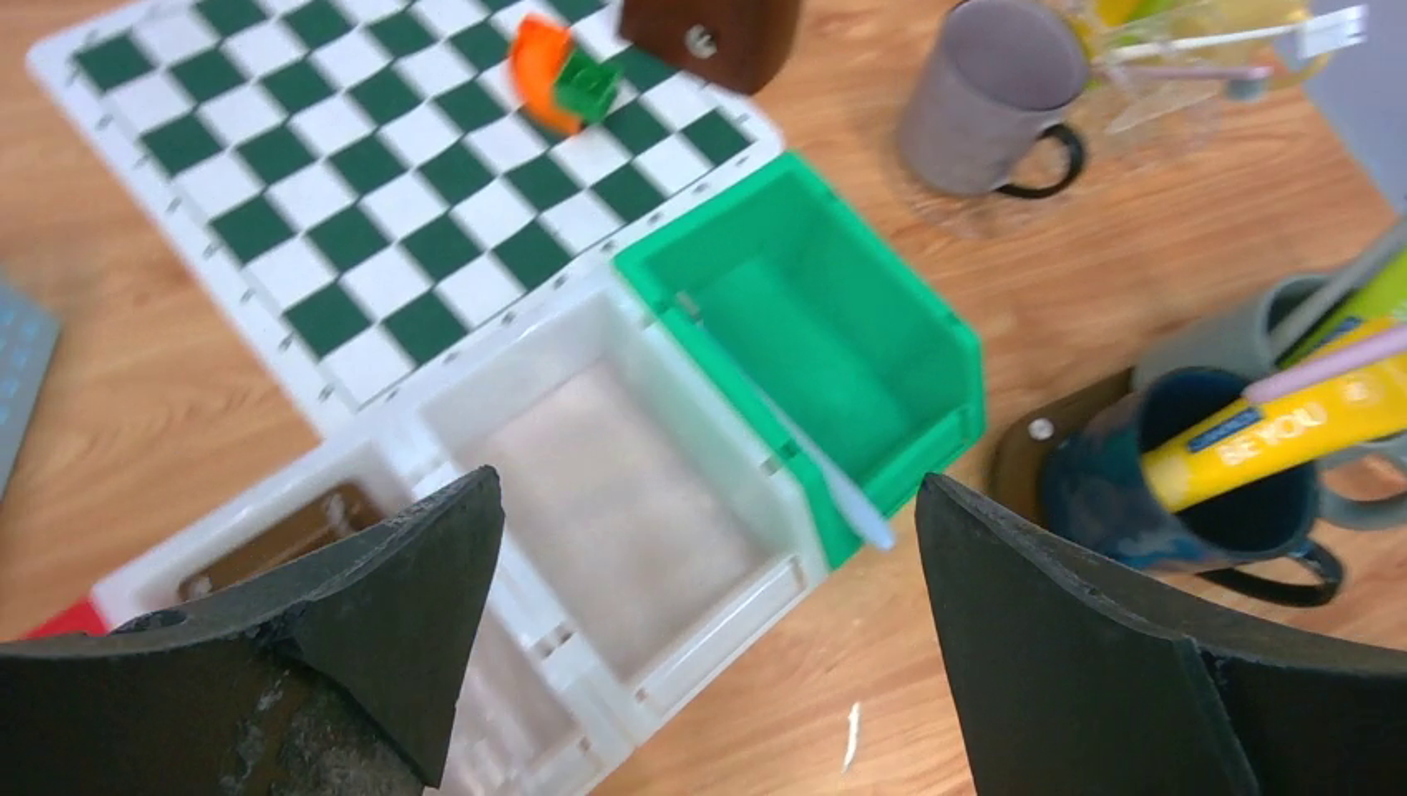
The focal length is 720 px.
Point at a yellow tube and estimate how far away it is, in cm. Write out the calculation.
Location: (1253, 440)
Edge pixels: (1271, 402), (1293, 465)
Apparent size = sqrt((1293 - 1271)**2 + (465 - 402)**2) = 67 px
Real size ~ 2.9 cm
Depth = focal length * real size / apparent size = 720 * 2.9 / 67 = 31.2 cm
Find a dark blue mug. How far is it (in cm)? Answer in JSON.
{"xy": [1248, 526], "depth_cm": 32.6}
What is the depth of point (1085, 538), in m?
0.353
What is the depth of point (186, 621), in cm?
7.4
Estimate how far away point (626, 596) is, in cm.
36.2
